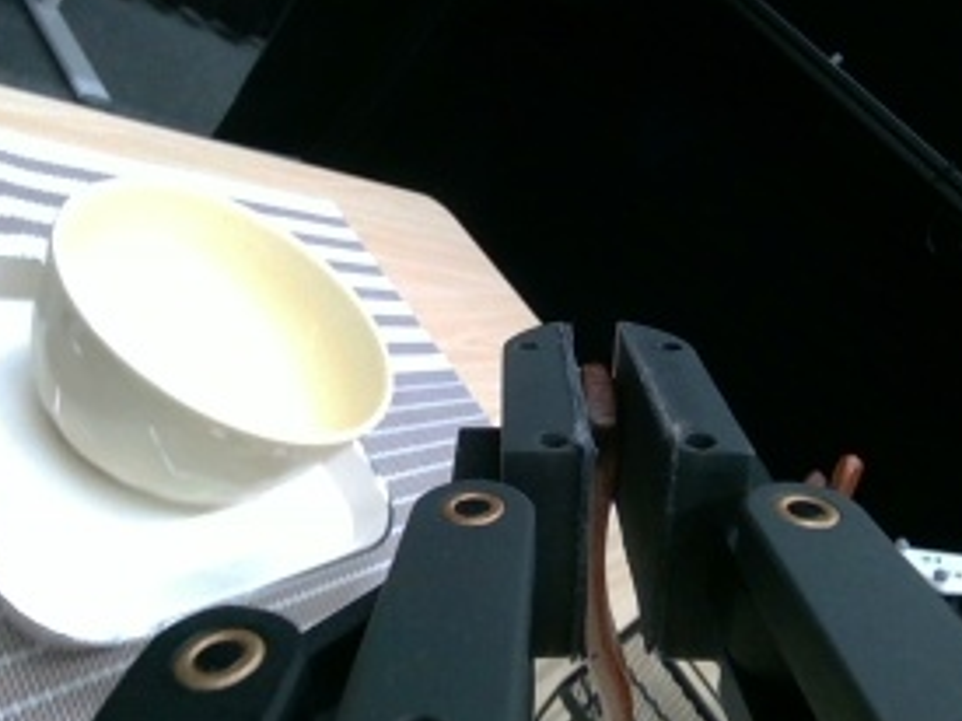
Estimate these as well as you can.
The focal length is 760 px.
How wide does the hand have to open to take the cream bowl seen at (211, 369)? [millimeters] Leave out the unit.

110

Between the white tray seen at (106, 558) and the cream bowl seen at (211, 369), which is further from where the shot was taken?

cream bowl

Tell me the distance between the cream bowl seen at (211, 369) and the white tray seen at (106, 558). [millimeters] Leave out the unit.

88

